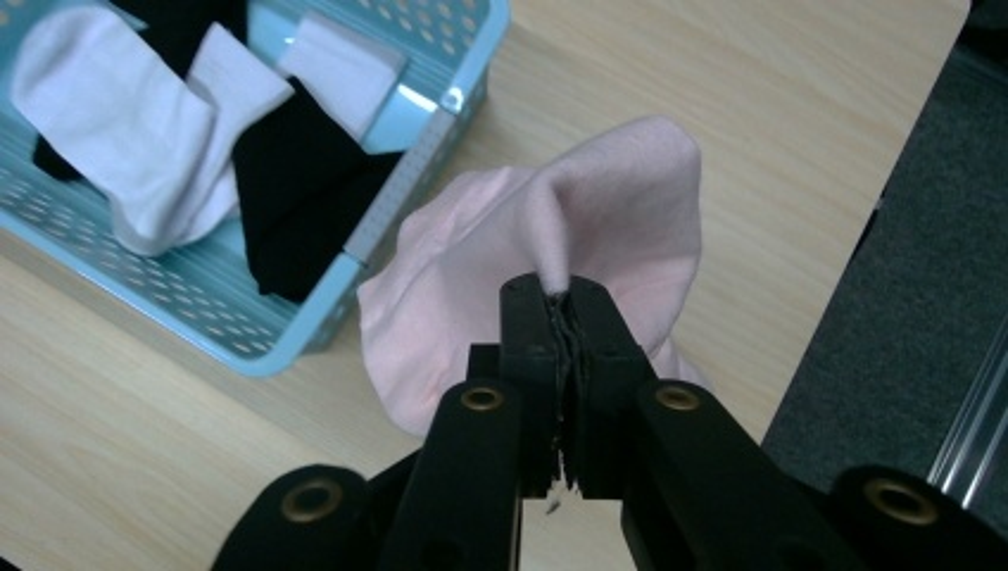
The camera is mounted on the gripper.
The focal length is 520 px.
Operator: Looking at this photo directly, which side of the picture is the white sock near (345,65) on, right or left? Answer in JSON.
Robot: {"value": "left"}
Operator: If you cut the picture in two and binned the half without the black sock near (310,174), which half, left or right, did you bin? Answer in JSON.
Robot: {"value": "right"}
